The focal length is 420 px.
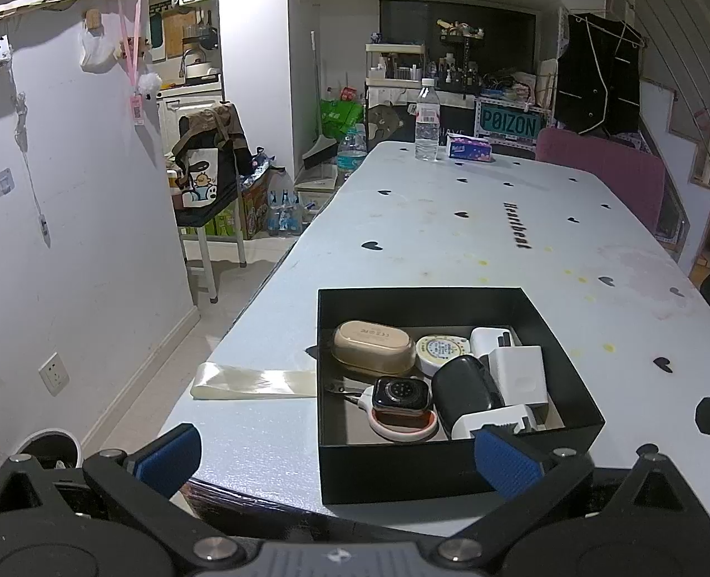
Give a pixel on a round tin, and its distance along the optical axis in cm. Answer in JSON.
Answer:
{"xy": [442, 351], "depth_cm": 37.2}

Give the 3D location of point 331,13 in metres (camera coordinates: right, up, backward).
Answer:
(-0.126, 1.744, -2.196)

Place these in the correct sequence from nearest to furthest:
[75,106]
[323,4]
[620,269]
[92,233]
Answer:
[620,269] < [75,106] < [92,233] < [323,4]

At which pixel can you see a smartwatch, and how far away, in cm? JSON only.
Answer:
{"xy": [402, 395], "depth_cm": 32.0}

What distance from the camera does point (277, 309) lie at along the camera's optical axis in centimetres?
46.0

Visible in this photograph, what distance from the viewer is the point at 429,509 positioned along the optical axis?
0.836 feet

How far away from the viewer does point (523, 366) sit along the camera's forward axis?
32.1cm

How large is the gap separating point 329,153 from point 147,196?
54.03 inches

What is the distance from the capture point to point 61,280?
0.922 m

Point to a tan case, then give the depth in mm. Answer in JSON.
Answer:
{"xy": [374, 348], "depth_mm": 346}

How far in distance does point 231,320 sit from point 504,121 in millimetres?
1661

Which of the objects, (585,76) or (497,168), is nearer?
(497,168)

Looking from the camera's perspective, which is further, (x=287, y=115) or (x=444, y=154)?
(x=287, y=115)

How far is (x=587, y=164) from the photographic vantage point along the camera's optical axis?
5.587ft

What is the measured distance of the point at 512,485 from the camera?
0.103m

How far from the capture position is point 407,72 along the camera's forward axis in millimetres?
2029

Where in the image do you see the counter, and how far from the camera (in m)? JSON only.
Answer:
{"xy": [450, 237], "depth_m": 0.640}

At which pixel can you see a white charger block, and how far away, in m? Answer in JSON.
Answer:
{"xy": [520, 376], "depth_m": 0.317}

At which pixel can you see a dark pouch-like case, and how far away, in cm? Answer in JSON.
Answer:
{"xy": [464, 390], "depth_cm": 31.1}

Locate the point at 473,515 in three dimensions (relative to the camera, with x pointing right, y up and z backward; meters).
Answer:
(0.084, -0.155, -0.250)

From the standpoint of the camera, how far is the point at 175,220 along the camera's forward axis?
56.17 inches

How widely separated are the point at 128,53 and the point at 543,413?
4.405 feet

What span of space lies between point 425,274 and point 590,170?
167.0 centimetres
